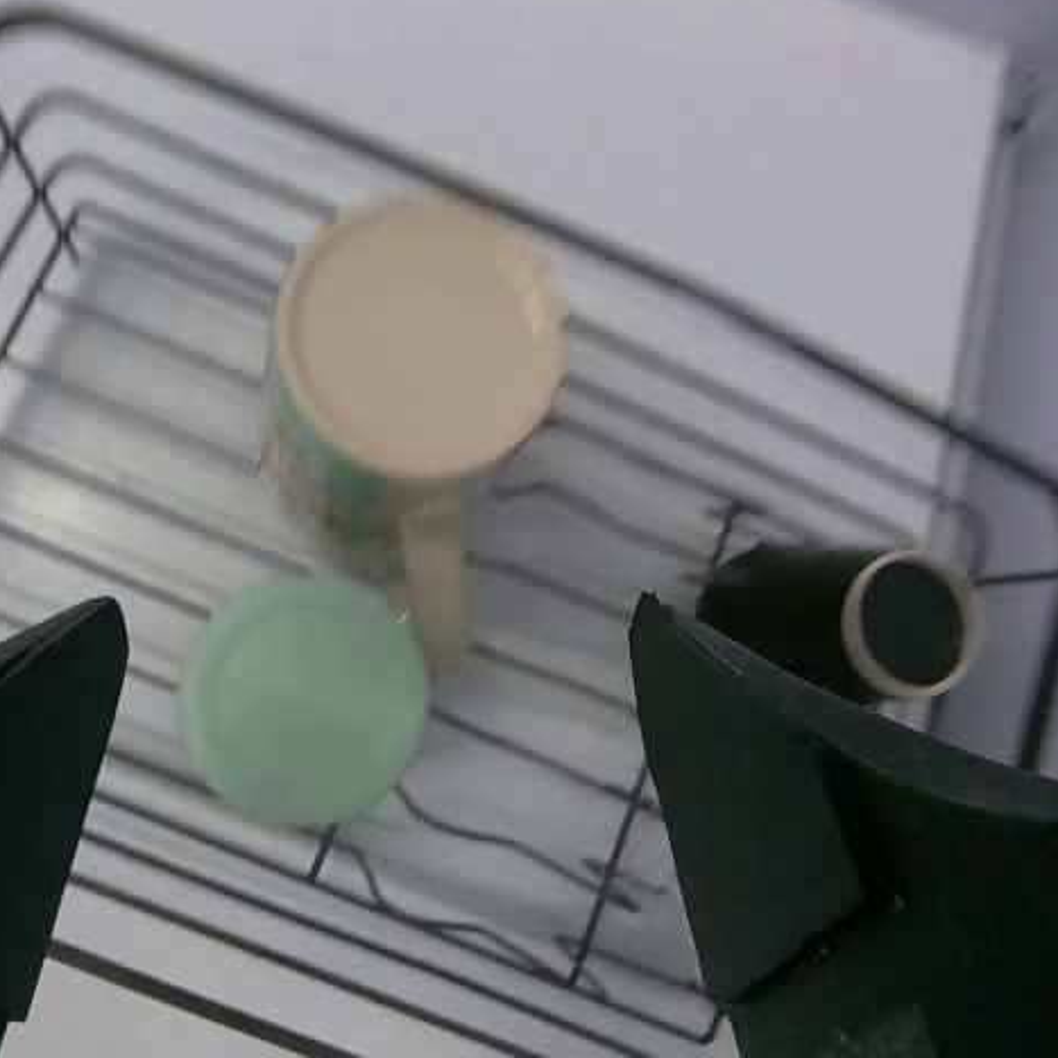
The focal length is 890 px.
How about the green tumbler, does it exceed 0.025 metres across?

Yep

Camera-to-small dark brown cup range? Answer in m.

Approx. 0.294 metres

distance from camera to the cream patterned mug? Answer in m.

Approx. 0.222 metres

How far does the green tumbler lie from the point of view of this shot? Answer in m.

Approx. 0.211 metres

